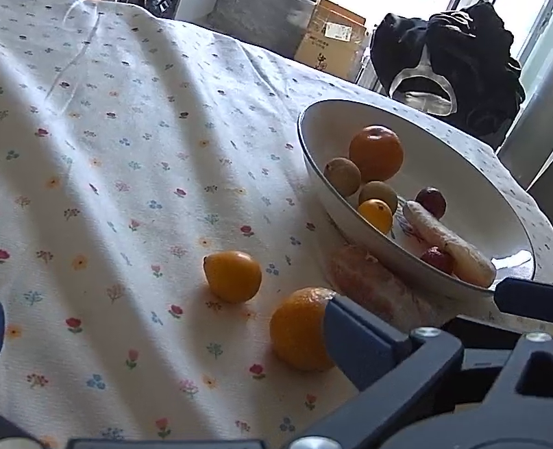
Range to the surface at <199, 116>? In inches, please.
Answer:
~13.9 inches
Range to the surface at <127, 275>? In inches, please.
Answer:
~8.5 inches
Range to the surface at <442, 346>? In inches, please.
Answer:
~3.7 inches
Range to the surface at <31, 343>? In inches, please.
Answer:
~7.1 inches
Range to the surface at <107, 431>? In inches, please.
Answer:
~6.6 inches
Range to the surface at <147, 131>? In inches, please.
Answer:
~12.7 inches
